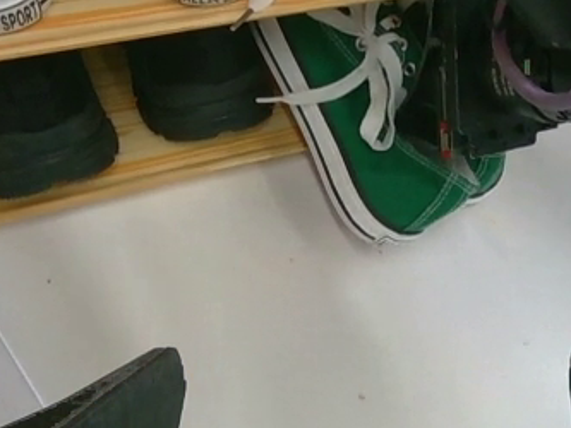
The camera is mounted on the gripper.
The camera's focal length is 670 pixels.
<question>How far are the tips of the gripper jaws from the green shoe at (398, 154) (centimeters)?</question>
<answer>28.1</answer>
